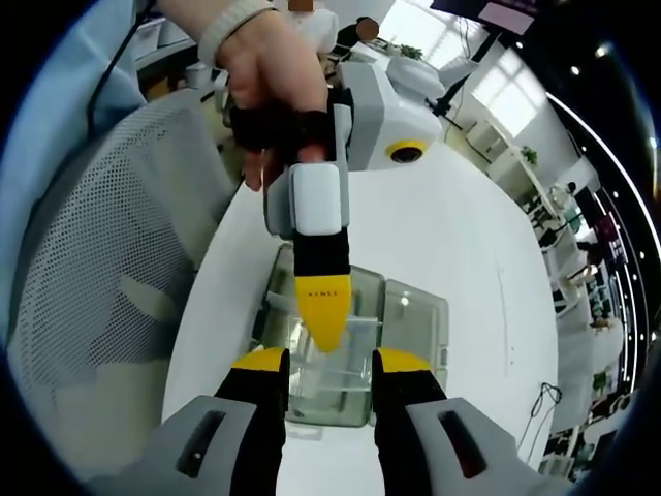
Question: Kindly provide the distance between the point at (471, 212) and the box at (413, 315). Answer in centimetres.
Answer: approx. 39.4 centimetres

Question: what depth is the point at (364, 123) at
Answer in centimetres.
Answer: approx. 10.1 centimetres

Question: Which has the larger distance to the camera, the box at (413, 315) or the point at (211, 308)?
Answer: the box at (413, 315)

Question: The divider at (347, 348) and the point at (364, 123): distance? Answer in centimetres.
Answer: approx. 21.6 centimetres

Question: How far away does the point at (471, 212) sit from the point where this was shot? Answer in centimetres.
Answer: approx. 47.6 centimetres

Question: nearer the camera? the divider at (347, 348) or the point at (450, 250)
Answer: the divider at (347, 348)

